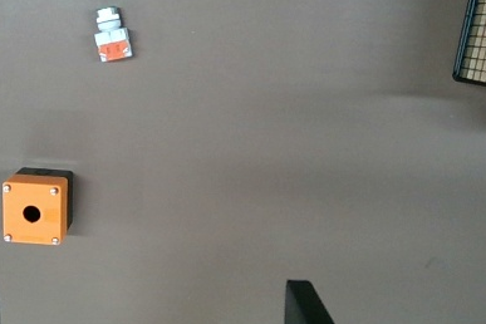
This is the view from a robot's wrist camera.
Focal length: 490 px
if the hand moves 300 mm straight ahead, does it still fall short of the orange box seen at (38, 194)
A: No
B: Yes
B
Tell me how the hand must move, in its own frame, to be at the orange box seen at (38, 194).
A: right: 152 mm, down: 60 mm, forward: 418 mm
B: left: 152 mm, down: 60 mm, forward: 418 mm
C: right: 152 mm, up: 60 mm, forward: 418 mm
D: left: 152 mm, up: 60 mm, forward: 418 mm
B
